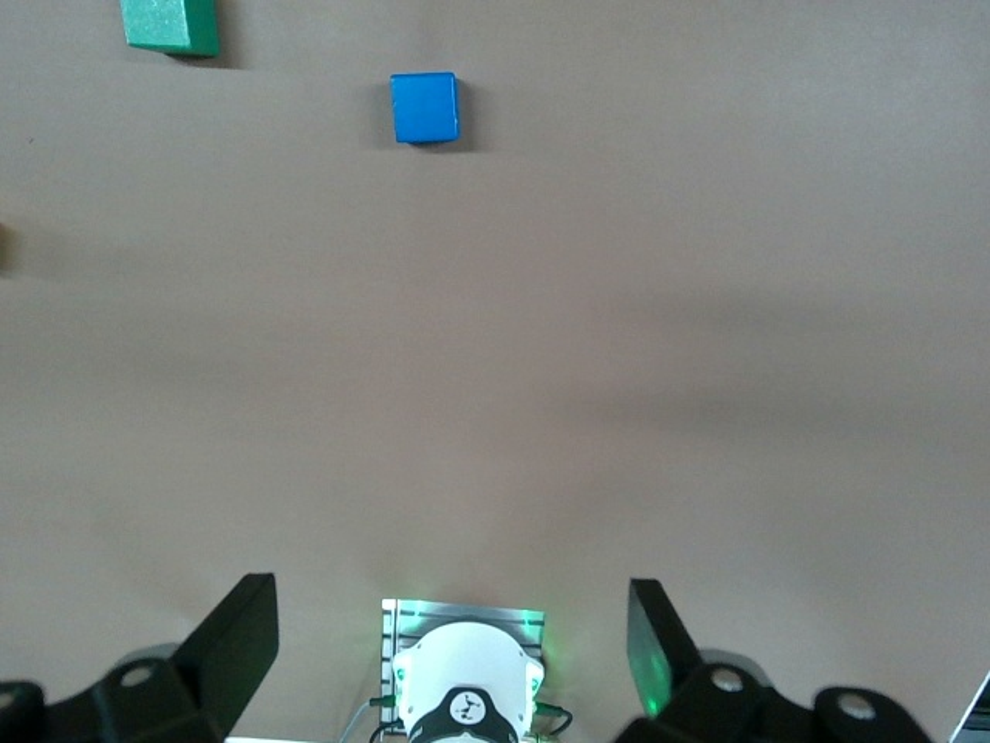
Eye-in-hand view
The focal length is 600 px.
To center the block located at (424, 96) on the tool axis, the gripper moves 45 mm to the left and 241 mm up.
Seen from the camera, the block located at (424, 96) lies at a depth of 469 mm.
